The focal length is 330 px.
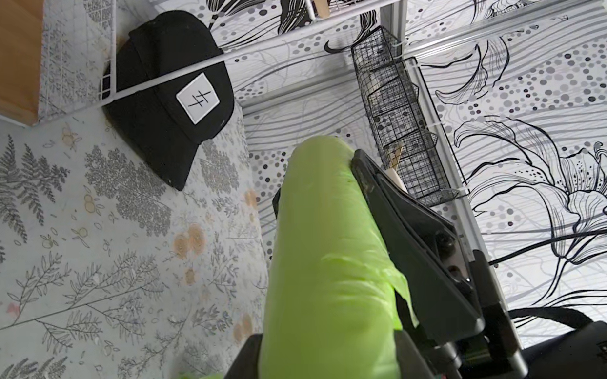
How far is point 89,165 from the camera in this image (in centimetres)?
32.9

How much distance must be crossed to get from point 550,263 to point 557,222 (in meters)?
0.08

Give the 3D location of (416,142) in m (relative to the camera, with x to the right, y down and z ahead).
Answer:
(0.260, -0.101, 0.726)

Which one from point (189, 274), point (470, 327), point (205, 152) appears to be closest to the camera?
point (470, 327)

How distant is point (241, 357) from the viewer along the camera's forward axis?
86mm

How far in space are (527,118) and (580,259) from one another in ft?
0.98

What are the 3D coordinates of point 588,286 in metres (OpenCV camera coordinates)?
(0.568, 0.178, 0.638)

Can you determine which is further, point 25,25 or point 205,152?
point 205,152

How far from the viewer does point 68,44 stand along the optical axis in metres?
0.33

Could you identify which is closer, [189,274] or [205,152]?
[189,274]

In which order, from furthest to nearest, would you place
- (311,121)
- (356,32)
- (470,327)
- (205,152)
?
(311,121) > (356,32) > (205,152) > (470,327)

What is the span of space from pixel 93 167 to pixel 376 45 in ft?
2.12

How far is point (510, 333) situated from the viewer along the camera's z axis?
152mm

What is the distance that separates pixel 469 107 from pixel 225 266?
2.091 ft

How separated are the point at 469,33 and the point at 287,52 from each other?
45.5 cm

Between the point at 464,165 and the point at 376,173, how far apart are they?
2.229 feet

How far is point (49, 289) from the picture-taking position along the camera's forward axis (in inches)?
10.58

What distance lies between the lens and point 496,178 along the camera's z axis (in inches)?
28.11

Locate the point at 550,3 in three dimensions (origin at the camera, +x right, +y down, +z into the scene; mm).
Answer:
(612, -432, 741)

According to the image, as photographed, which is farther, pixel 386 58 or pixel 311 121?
pixel 311 121

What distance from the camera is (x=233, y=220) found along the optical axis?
2.091 feet

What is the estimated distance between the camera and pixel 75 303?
0.946 ft

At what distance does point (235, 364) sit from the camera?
83 mm
